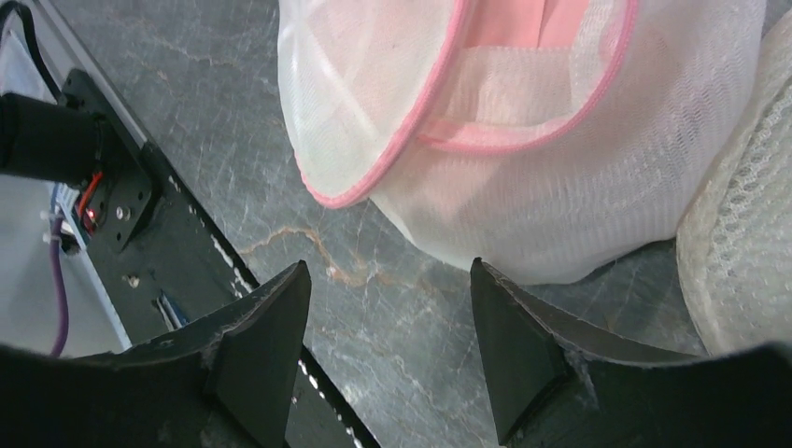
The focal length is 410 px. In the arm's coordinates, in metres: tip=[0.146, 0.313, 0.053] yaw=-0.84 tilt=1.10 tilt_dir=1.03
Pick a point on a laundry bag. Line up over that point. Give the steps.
Laundry bag: pixel (523, 120)
Spot straight below the gripper: (439, 272)
Gap right in the image ≈ 0.051 m
Gap up in the image ≈ 0.044 m
Image right, in the arm's axes = (cos(yaw), sin(yaw)) = (cos(-0.84), sin(-0.84)) = (0.667, -0.745)
Image up, in the arm's axes = (-sin(yaw), cos(yaw)) = (0.745, 0.667)
Move = gap right × image right + gap up × image up = 0.051 × (0.667, -0.745) + 0.044 × (0.745, 0.667) = (0.067, -0.009) m
New position = tip + move = (0.146, 0.313) + (0.067, -0.009) = (0.213, 0.304) m
Distance to move = √(0.067² + (-0.009)²) = 0.068 m
Lined up already (within 0.02 m)? 0.068 ≥ 0.02, so no
